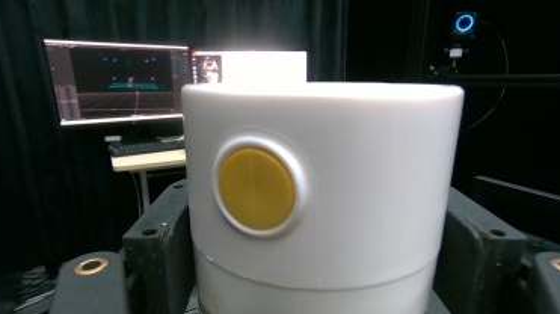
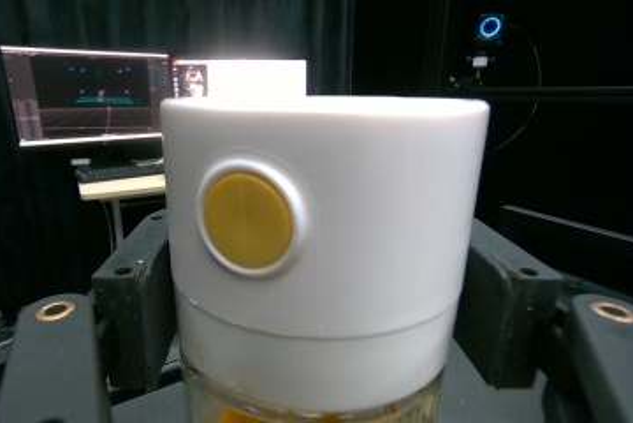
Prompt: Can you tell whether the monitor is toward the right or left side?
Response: left

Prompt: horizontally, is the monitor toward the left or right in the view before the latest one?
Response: left

